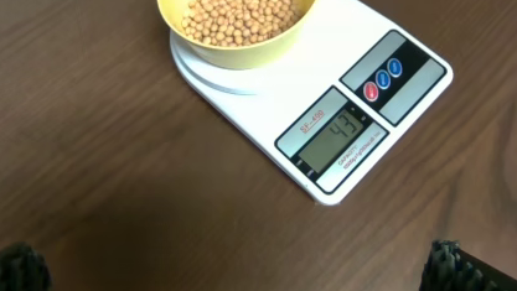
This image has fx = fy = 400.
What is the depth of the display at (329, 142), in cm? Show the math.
Actual span ~ 5.0 cm
Edge pixels: (308, 164), (355, 117)
Span in pixels = sqrt((355 - 308)**2 + (164 - 117)**2) = 66 px
Depth = focal length * actual span / span in pixels = 400 * 5.0 / 66 = 30.3 cm
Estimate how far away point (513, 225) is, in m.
0.27
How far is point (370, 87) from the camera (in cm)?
30.8
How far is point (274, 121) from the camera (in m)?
0.30
